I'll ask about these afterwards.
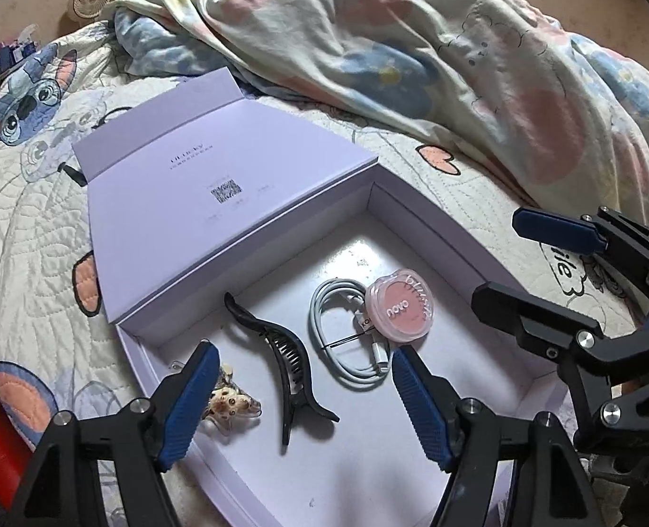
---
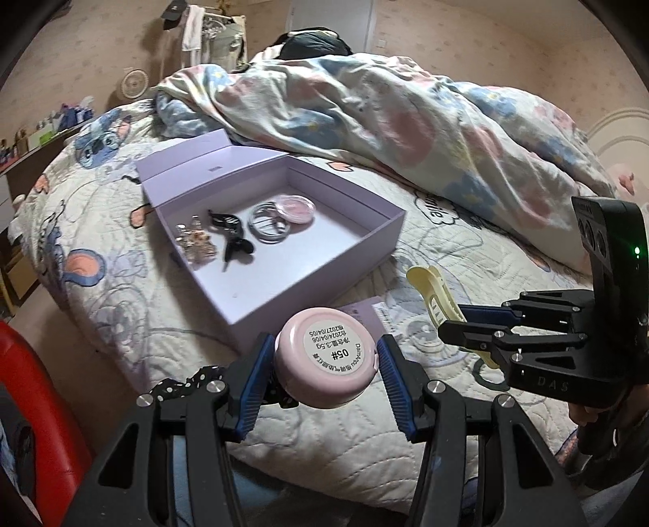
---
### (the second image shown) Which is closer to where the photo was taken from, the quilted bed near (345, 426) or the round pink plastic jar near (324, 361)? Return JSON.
{"value": "round pink plastic jar"}

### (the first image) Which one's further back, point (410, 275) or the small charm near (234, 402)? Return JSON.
{"value": "point (410, 275)"}

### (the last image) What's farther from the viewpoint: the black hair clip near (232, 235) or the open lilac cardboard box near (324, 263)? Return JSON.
{"value": "black hair clip"}

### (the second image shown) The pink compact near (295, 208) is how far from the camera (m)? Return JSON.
{"value_m": 0.323}

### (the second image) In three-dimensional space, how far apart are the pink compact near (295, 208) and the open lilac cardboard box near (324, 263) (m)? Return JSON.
{"value_m": 0.152}

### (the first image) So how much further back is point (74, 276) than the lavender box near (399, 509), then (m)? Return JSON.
{"value_m": 0.051}

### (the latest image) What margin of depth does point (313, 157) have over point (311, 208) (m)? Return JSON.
{"value_m": 0.170}

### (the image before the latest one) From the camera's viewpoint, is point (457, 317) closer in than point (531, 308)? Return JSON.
{"value": false}

